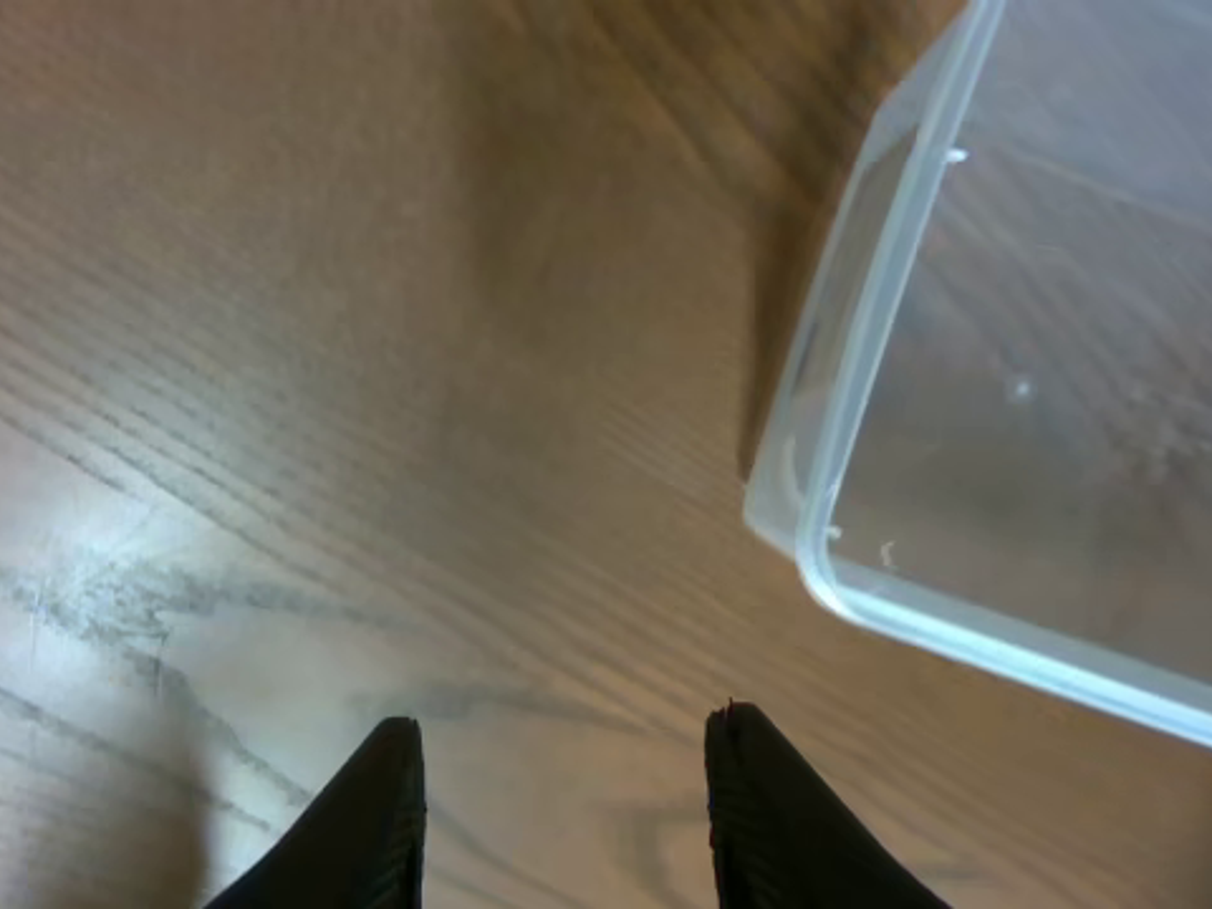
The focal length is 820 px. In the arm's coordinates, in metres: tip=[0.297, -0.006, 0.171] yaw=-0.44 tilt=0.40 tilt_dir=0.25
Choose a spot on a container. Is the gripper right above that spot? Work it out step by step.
Container: pixel (1079, 470)
Going straight down, the gripper lands at: (422, 450)
Offset right in the picture ≈ 0.275 m
Offset up in the picture ≈ -0.022 m
Picture right, in the arm's axes = (cos(yaw), sin(yaw)) = (cos(-0.44), sin(-0.44)) = (0.905, -0.426)
Picture up, in the arm's axes = (-sin(yaw), cos(yaw)) = (0.426, 0.905)
Move = offset right × picture right + offset up × picture up = 0.275 × (0.905, -0.426) + (-0.022) × (0.426, 0.905) = (0.240, -0.137) m
Goal = tip + move = (0.297, -0.006) + (0.240, -0.137) = (0.537, -0.143) m
Length of the move = √(0.240² + (-0.137)²) = 0.276 m
Lined up (within 0.02 m)? 0.276 ≥ 0.02, so no
